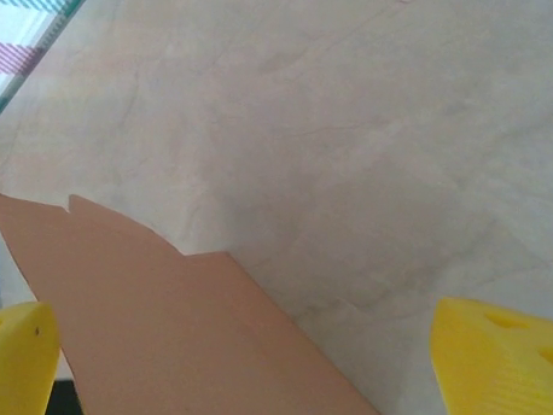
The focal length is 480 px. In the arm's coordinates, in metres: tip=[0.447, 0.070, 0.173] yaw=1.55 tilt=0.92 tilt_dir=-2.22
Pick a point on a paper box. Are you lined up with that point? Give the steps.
Paper box: at (180, 346)
Going straight down, the gripper lands at: (516, 232)
Error right in the picture ≈ -0.098 m
Error up in the picture ≈ -0.046 m
Picture right, in the arm's axes = (cos(yaw), sin(yaw)) = (cos(1.55), sin(1.55)) = (0.021, 1.000)
Picture up, in the arm's axes = (-sin(yaw), cos(yaw)) = (-1.000, 0.021)
Move = error right × picture right + error up × picture up = -0.098 × (0.021, 1.000) + (-0.046) × (-1.000, 0.021) = (0.044, -0.099) m
Target = tip + move = (0.447, 0.070) + (0.044, -0.099) = (0.491, -0.029) m
Length of the move = √(0.044² + (-0.099)²) = 0.108 m
Lined up (within 0.02 m)? 0.108 ≥ 0.02, so no
